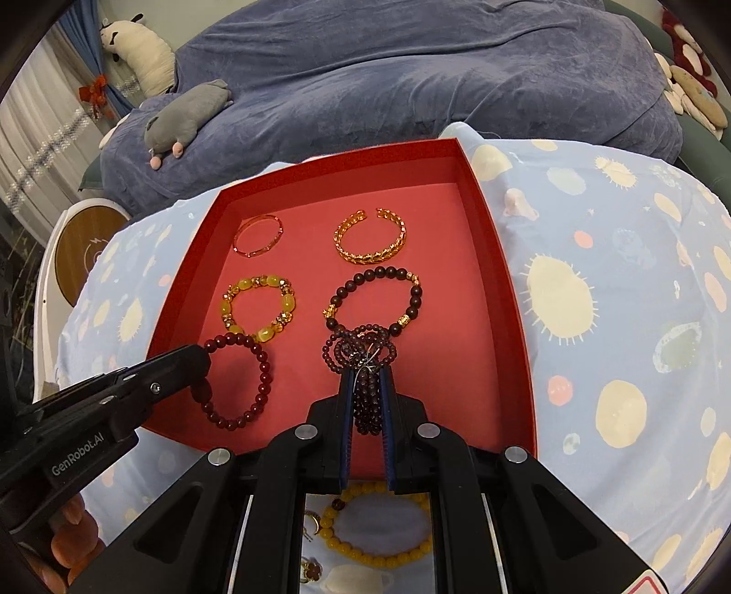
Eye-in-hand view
[request] Which is farther from the spot the photo was taken from, point (455, 134) or point (178, 168)?
[reply] point (178, 168)
[request] How long would a straight line from the tablecloth at (594, 273) to point (343, 517) be (cm)? Digits only.
[reply] 24.1
[request] Give the depth of the tablecloth at (594, 273) relative to the camera. (Unit: cm) Digits only.
[reply] 16.5
